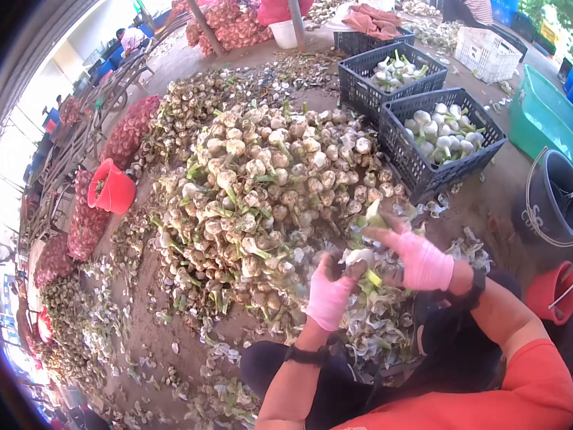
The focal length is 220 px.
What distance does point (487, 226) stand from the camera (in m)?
0.579

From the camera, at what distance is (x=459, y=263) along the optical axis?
0.245m

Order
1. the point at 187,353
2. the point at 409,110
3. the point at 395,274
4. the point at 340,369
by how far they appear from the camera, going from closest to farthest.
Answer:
the point at 395,274 → the point at 340,369 → the point at 409,110 → the point at 187,353

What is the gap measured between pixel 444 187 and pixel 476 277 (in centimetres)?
57.6

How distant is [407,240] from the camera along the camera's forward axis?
28.4cm

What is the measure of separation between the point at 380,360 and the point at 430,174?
599mm

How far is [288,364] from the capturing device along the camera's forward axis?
0.273m

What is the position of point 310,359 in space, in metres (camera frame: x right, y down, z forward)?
(0.028, 0.207, 0.265)

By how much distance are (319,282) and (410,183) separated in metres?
0.549

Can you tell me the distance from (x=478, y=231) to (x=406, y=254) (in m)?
0.628

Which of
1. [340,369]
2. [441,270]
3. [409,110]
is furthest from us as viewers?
[409,110]

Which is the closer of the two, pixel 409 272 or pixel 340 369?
pixel 409 272

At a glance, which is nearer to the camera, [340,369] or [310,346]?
[310,346]

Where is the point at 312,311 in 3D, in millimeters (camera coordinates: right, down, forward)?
(36, 140, 295)

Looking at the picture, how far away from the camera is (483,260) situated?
0.529 metres

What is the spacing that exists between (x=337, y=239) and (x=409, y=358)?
0.493 meters

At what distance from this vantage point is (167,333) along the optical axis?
766 millimetres

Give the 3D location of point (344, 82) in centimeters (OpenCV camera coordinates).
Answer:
(23.5, -57.3, 79.9)

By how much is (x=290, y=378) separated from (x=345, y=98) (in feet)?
3.392

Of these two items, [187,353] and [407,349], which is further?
[187,353]

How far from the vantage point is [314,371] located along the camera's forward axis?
271 millimetres

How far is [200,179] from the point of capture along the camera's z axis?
2.439 ft

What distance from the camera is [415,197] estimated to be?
2.176 feet
